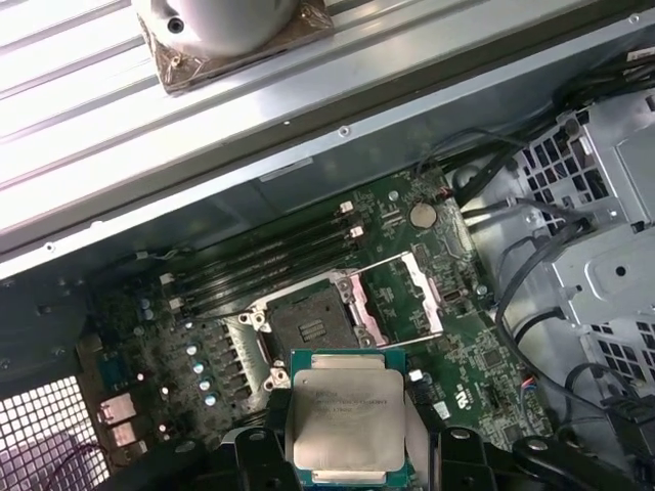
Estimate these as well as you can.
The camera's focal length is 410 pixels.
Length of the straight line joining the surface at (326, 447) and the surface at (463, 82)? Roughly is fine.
16 cm.
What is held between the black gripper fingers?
a flat square processor chip
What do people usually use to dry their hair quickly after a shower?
a hair dryer
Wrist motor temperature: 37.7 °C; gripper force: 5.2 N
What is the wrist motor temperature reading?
37.7 °C
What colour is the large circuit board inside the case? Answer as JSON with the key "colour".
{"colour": "green"}
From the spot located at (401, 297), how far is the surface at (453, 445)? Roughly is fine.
21 cm.
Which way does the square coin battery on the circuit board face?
The battery is round, not square.
